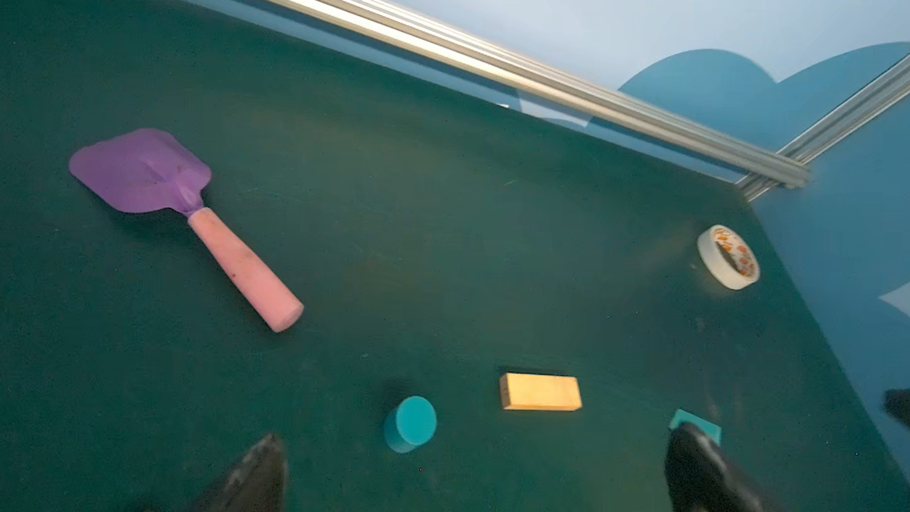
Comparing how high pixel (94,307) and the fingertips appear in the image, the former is higher.
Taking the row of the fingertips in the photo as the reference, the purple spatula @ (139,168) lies above it.
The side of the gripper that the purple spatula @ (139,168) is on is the left.
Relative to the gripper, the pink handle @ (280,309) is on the left.
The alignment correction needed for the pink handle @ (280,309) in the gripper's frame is 133 mm left and 104 mm down.
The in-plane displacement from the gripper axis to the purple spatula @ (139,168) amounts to 242 mm left and 25 mm down.
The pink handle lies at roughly 296 mm from the camera.
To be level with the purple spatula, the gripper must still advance 230 mm.
